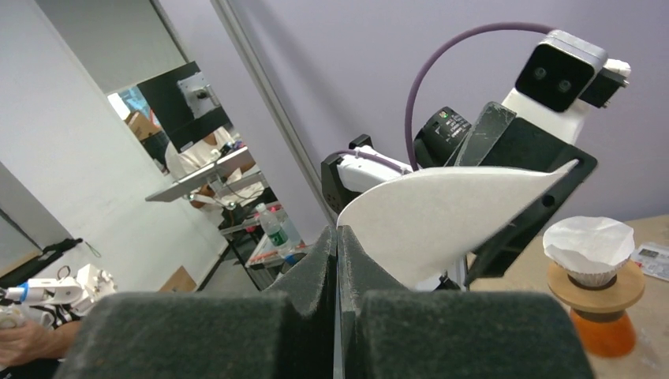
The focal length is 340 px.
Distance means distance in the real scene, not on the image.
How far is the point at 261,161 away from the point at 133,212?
211.6cm

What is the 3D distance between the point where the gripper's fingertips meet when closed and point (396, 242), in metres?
0.033

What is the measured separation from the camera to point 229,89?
0.965 m

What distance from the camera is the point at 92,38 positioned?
8.695ft

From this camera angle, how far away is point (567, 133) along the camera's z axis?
237 millimetres

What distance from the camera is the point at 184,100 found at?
1060mm

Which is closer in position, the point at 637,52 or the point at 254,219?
the point at 637,52

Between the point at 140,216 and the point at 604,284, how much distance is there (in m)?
2.974

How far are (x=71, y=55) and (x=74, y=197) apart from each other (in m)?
1.081

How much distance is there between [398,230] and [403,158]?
26.67 inches

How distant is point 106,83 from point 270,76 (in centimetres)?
260.3

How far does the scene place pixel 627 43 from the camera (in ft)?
1.959

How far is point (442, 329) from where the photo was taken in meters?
0.032

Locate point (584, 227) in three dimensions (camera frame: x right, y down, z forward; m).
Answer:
(0.363, 0.047, 0.505)

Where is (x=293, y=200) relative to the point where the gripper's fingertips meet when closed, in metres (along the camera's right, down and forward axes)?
(-0.150, 0.001, 0.937)

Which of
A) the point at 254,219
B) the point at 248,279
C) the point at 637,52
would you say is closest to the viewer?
the point at 637,52

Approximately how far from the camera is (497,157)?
0.766ft

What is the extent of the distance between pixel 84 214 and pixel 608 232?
285.7 centimetres

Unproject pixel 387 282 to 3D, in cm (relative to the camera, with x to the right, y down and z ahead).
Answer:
(1.1, 2.1, 8.4)

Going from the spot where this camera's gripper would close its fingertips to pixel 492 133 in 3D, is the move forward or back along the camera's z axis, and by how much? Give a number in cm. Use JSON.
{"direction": "forward", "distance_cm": 8.6}

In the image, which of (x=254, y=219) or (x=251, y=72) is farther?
(x=254, y=219)

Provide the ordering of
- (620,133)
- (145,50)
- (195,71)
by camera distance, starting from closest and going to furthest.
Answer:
(620,133) < (195,71) < (145,50)

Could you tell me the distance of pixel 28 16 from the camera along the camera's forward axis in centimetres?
232.5

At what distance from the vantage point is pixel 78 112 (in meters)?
2.454

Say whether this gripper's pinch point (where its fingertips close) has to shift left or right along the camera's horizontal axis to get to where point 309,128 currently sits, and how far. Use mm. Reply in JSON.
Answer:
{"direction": "left", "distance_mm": 75}

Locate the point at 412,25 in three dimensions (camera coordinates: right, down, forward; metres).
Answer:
(0.138, -0.329, 0.661)
